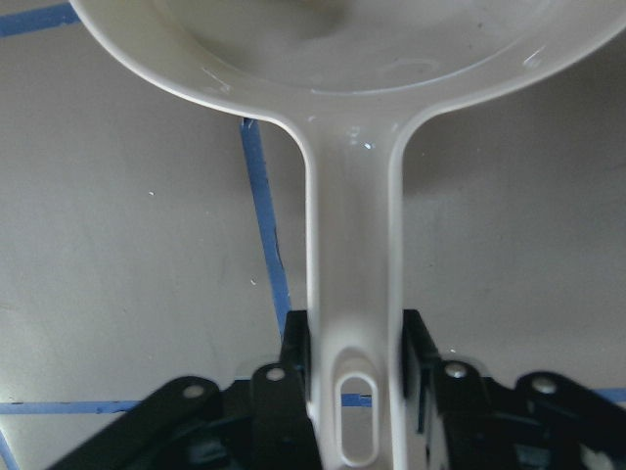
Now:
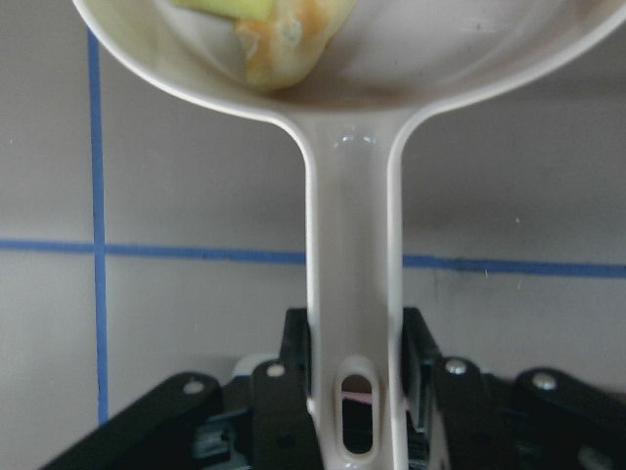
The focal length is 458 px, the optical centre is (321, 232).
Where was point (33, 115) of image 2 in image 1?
out of view
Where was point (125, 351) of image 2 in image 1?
out of view
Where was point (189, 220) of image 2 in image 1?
[65, 374]
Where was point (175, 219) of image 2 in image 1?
[49, 374]
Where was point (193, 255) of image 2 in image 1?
[82, 408]
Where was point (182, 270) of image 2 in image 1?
[76, 423]
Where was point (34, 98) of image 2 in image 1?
out of view
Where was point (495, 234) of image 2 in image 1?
hidden
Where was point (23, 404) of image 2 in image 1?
out of view
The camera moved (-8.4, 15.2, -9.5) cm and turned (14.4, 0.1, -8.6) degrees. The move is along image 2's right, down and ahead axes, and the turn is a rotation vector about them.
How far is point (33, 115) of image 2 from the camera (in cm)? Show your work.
Match in image 1: out of view, so can't triangulate
Depth by eye ≈ 38.7 cm
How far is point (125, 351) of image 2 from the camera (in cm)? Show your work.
Match in image 1: out of view, so can't triangulate
Depth by eye ≈ 39.0 cm
